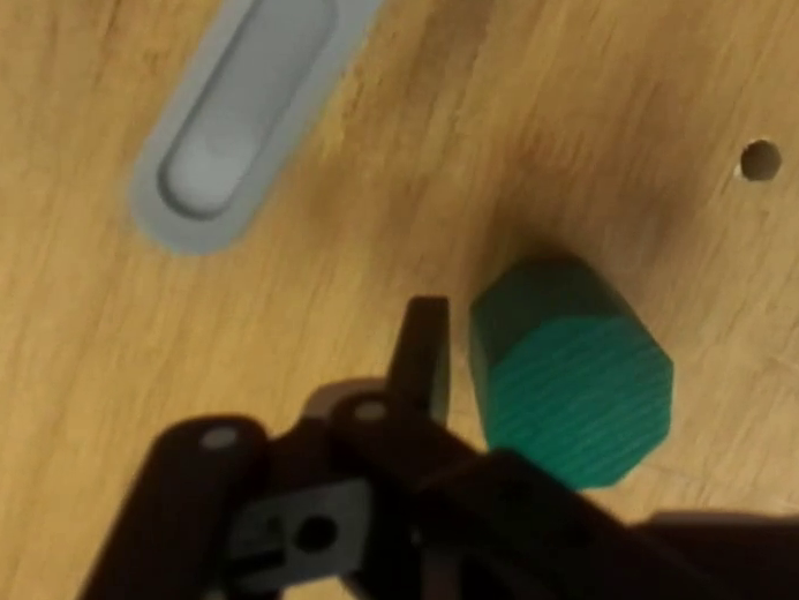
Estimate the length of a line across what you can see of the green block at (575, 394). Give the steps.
Actual span ~ 5.0 cm
Edges: (483, 292), (638, 464)
Span in pixels = sqrt((638 - 483)**2 + (464 - 292)**2) = 232 px
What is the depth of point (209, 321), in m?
0.189
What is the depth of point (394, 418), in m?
0.113
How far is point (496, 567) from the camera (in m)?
0.085
